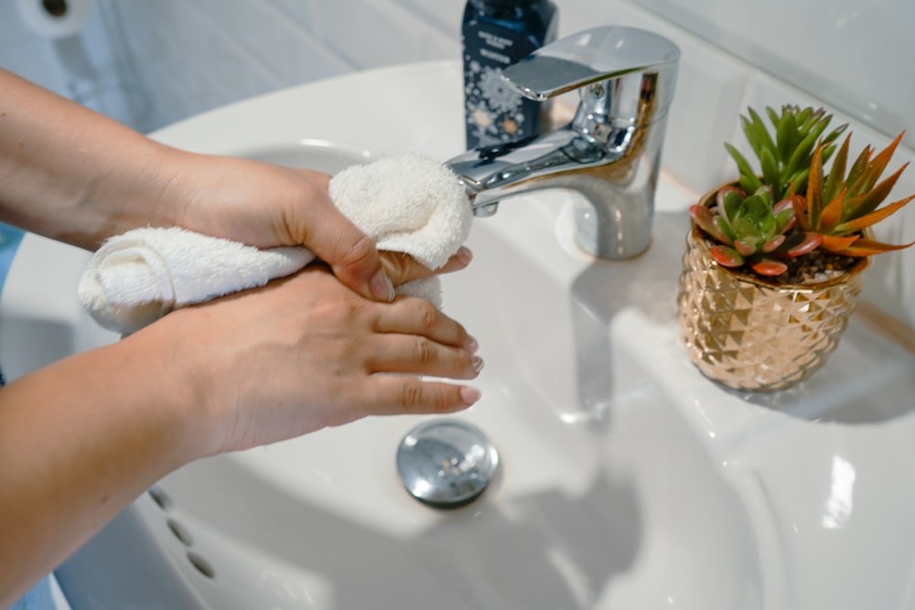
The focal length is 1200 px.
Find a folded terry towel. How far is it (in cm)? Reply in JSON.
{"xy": [231, 266], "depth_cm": 62.8}
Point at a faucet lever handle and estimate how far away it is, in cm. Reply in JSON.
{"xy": [588, 60], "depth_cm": 64.8}
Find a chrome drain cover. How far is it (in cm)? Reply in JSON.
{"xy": [446, 463], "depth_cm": 77.5}
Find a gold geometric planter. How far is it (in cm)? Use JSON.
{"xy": [759, 322], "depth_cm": 63.3}
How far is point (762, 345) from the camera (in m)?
0.643
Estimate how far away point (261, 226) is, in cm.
64.2
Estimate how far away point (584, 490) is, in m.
0.754
